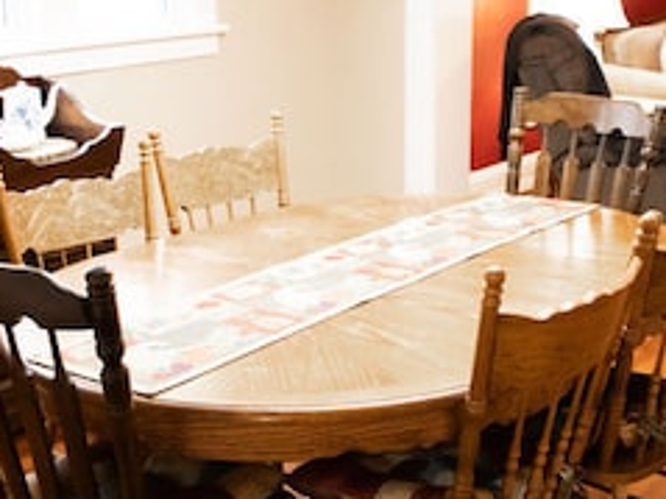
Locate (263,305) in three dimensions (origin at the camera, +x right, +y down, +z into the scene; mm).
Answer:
(-135, 107, 2403)

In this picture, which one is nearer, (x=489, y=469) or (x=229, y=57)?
(x=489, y=469)

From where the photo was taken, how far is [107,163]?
368cm

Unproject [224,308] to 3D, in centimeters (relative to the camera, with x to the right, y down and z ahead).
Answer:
(-21, 11, 239)

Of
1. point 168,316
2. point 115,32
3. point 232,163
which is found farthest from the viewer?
point 115,32

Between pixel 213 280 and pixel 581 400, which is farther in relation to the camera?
pixel 213 280

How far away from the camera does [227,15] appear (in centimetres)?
481

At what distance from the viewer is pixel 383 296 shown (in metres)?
2.45

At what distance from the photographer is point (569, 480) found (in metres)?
2.24

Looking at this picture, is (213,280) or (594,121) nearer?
(213,280)

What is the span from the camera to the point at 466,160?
544 centimetres

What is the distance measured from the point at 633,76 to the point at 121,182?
4.63 metres

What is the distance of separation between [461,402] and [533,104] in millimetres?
1726

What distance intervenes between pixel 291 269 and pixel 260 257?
12 centimetres

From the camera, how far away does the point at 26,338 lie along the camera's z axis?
7.19 ft

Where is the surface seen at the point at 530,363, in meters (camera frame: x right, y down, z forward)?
(0.31, 0.18, 1.96)

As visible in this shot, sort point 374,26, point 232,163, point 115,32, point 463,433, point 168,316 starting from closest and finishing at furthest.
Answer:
point 463,433
point 168,316
point 232,163
point 115,32
point 374,26

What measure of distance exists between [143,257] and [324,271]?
42 cm

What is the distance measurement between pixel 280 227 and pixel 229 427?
1097 mm

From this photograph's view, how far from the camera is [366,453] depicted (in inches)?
85.3

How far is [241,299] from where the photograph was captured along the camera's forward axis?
8.00 feet

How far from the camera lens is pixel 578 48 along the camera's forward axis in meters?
5.95

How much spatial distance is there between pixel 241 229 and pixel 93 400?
1.03 metres
